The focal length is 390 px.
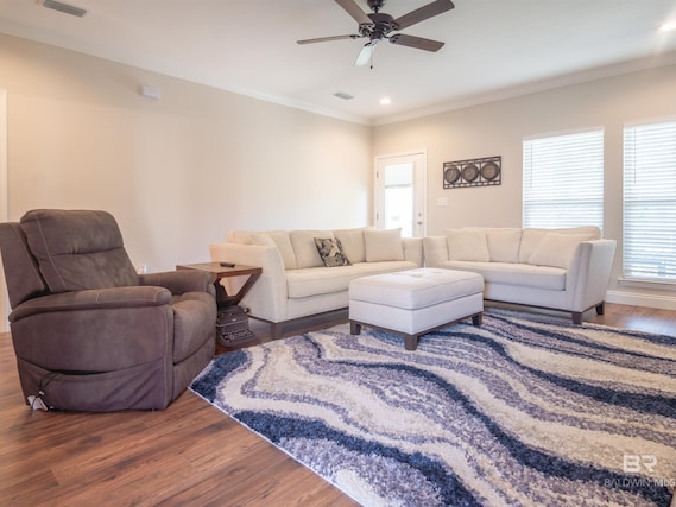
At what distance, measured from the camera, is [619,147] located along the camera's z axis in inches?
180

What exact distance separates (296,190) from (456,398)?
4.18 m

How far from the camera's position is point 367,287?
3.13 meters

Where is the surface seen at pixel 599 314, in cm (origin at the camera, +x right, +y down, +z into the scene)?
(263, 61, 409)

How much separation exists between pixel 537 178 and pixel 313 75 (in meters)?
3.15

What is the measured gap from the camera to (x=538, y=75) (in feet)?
15.8

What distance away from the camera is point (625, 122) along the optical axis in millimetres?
4529

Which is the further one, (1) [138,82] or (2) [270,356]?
(1) [138,82]

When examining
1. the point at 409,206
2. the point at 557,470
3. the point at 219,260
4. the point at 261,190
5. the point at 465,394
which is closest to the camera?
the point at 557,470

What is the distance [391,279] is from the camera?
3.13 meters

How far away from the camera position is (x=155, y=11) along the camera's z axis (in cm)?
313

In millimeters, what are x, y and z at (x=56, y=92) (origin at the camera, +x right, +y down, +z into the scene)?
(-2604, -1493, 3526)

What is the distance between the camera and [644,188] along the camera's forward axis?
14.7ft

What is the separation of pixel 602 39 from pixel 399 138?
3080mm

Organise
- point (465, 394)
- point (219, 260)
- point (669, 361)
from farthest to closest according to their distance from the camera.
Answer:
1. point (219, 260)
2. point (669, 361)
3. point (465, 394)

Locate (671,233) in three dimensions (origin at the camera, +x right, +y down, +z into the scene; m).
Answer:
(3.52, -0.21, 4.30)

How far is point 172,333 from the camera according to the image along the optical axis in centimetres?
200

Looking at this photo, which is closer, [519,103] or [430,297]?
[430,297]

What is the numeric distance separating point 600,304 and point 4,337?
553cm

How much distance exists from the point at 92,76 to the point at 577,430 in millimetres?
4694

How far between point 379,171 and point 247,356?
4.85 metres

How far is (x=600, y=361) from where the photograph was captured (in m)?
2.67

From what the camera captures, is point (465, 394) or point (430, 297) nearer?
point (465, 394)
